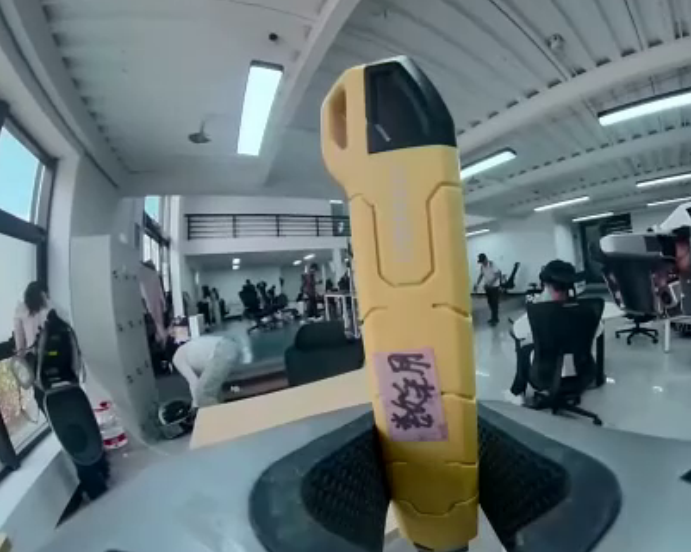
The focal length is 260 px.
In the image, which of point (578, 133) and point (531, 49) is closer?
point (531, 49)

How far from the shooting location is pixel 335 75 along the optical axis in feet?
6.107

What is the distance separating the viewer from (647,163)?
7.763ft

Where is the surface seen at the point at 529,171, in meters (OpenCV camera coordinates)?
(3.099, -1.890, 3.588)

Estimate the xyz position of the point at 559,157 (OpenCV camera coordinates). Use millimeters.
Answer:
(3211, -1934, 2956)

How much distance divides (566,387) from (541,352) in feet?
0.924

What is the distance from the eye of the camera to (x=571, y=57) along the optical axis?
3.874 feet

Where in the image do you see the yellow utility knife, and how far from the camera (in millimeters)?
(400, 264), 69 millimeters

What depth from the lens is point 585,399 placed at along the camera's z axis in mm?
1548

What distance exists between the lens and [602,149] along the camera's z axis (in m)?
2.395

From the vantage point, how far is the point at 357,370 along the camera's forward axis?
5.249 feet

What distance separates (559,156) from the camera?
290.0cm

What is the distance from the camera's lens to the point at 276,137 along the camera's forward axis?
2.473 m

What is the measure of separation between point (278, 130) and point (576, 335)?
292.7cm

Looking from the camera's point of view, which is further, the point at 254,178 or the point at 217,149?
the point at 254,178

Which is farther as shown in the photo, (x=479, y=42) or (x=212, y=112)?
(x=212, y=112)

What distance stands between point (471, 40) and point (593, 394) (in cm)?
320.4

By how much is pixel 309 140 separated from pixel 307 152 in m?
0.306
